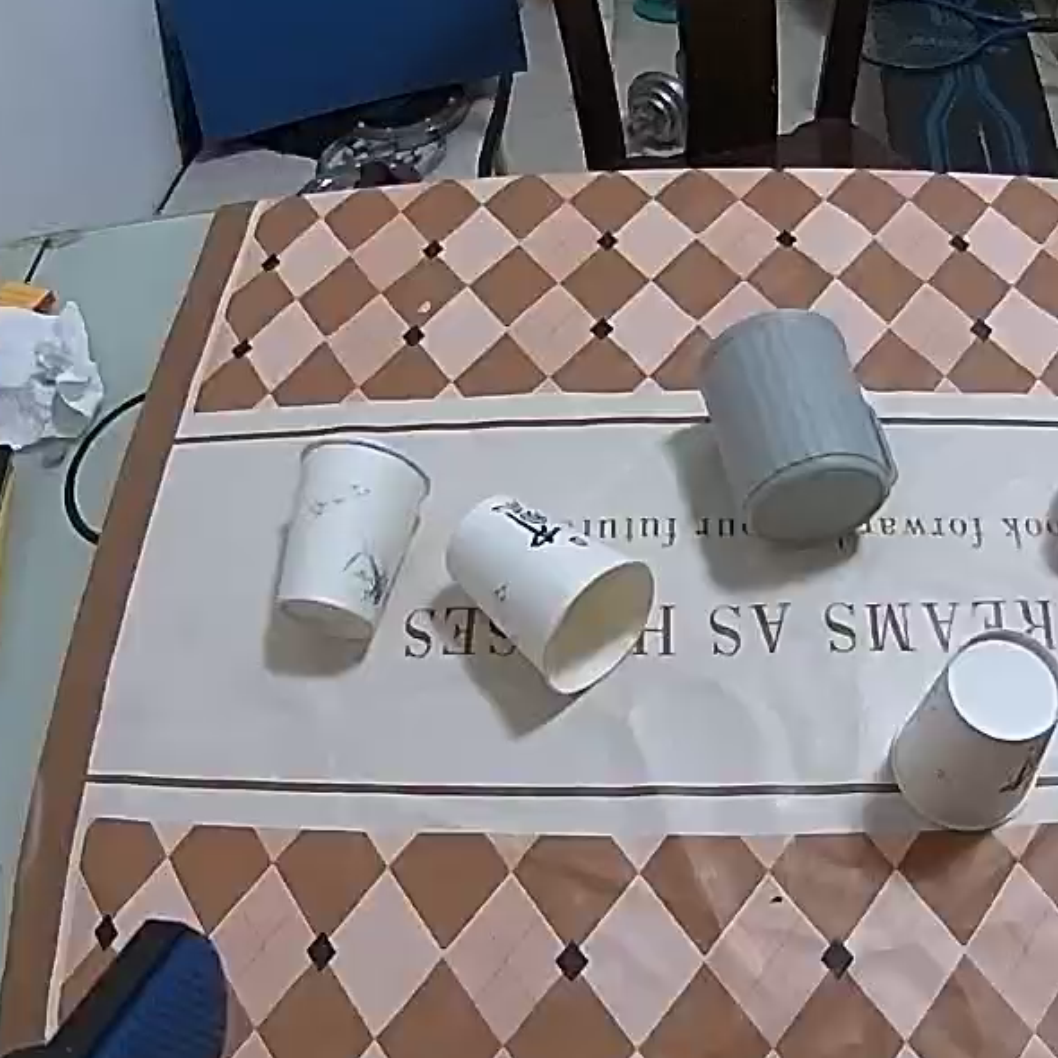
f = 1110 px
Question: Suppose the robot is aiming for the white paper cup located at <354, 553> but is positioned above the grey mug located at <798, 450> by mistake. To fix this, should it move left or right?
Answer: left

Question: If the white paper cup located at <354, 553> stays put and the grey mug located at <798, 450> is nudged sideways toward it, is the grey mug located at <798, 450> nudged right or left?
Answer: left

